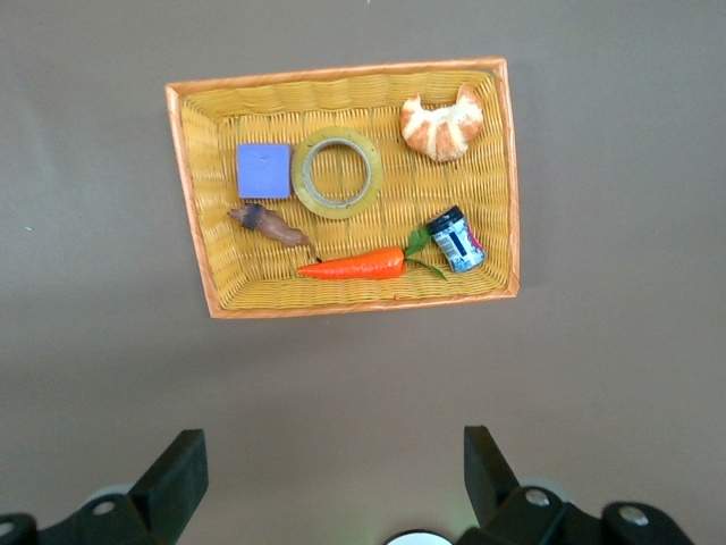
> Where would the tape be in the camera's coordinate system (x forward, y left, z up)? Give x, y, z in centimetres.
54.0, 5.4, 16.7
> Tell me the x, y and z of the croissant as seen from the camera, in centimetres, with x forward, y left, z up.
52.2, -8.8, 16.8
